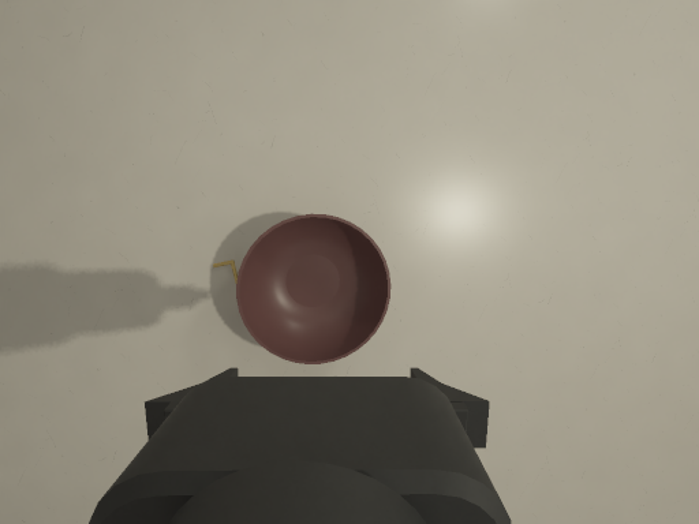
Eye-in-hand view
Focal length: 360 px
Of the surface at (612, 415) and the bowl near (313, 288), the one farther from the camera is the surface at (612, 415).
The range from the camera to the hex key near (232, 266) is 0.37 meters.
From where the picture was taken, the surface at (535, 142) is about 0.41 meters away.
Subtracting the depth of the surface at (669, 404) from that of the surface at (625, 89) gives -0.08 meters.
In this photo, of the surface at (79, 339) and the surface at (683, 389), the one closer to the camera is the surface at (79, 339).
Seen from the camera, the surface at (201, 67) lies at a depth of 0.34 meters.
